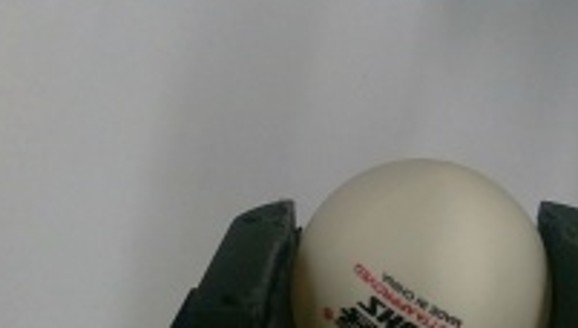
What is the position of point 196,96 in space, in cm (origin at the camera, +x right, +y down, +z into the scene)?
(-4.3, -3.2, 30.9)

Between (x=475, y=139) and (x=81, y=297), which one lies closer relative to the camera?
(x=475, y=139)

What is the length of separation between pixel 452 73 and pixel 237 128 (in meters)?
0.10

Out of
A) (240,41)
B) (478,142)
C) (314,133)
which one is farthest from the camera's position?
(240,41)

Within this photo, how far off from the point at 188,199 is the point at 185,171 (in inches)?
0.55

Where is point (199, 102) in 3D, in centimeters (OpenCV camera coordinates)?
(-4.1, -2.9, 30.8)

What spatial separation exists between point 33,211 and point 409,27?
0.20 meters

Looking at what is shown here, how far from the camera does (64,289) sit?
0.992 ft

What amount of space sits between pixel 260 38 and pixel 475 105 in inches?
4.23

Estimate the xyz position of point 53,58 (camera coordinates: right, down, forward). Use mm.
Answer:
(-119, -53, 340)

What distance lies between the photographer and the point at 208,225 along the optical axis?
28.9cm

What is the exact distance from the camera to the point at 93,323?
0.29 m

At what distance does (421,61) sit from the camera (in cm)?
28.0

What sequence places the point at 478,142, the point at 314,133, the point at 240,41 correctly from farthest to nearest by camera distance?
the point at 240,41 → the point at 314,133 → the point at 478,142

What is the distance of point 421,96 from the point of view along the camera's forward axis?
0.28 meters

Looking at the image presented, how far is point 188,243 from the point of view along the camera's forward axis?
0.29 meters

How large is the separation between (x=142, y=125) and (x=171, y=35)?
0.05m

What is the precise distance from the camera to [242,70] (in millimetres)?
305

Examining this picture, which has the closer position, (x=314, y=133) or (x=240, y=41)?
(x=314, y=133)

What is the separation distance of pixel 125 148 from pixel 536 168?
0.19 meters

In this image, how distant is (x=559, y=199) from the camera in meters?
0.25

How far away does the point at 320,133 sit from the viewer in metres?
0.28
